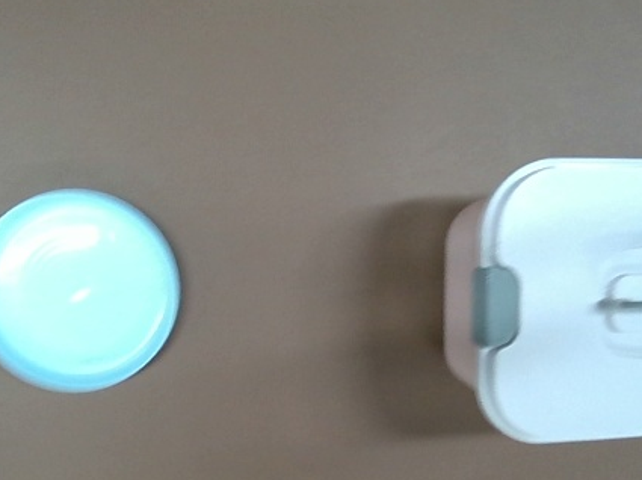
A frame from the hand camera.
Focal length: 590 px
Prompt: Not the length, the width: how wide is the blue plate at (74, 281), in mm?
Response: My estimate is 186 mm.

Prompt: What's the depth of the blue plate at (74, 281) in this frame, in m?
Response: Approximately 0.551 m.

